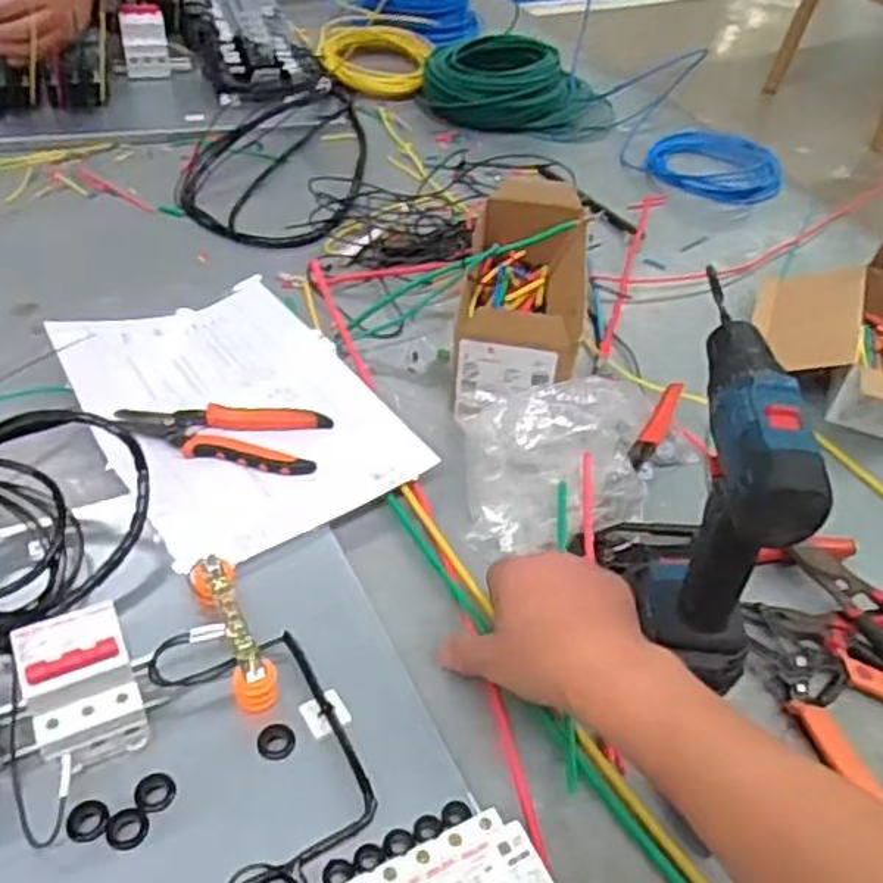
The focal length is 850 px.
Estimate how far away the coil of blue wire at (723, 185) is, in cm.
111.7
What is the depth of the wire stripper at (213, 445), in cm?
68.6
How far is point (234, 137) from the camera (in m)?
0.996
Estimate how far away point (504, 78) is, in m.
1.127
